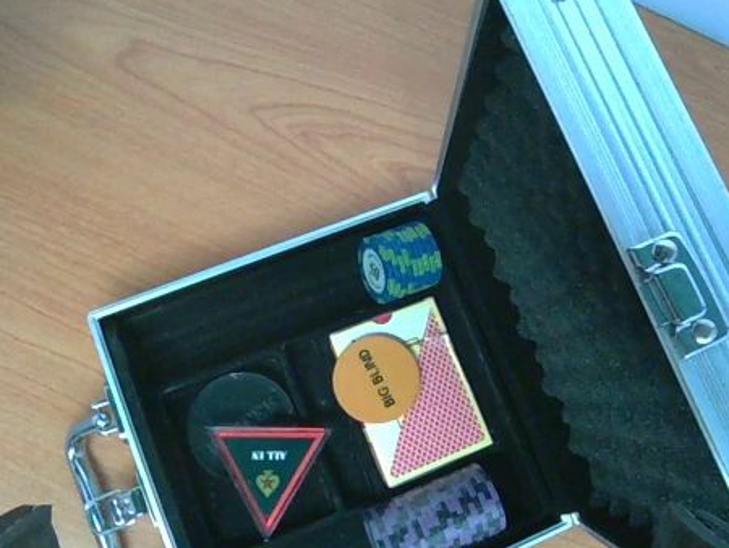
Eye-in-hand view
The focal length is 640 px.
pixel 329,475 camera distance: 347 millimetres
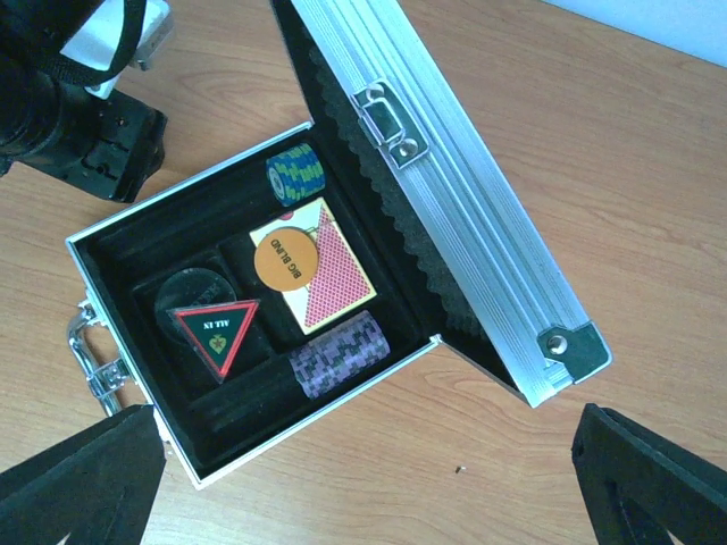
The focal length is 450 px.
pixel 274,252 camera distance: 342 millimetres
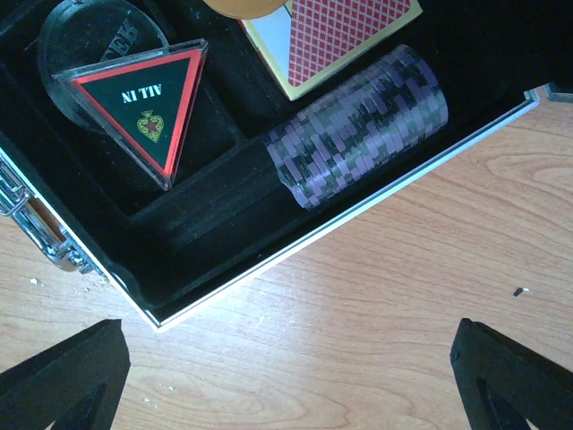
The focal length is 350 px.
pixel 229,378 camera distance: 226 millimetres
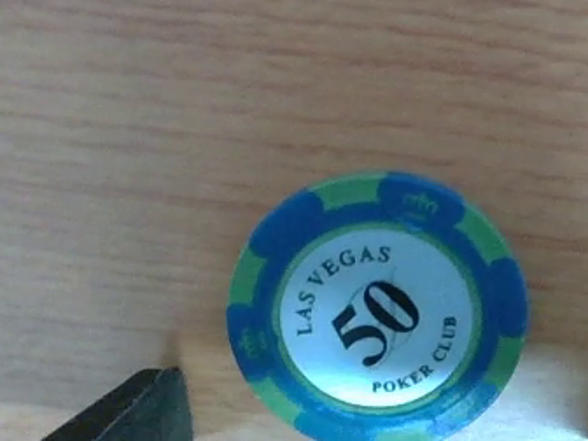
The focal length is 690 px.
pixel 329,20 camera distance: 83 millimetres
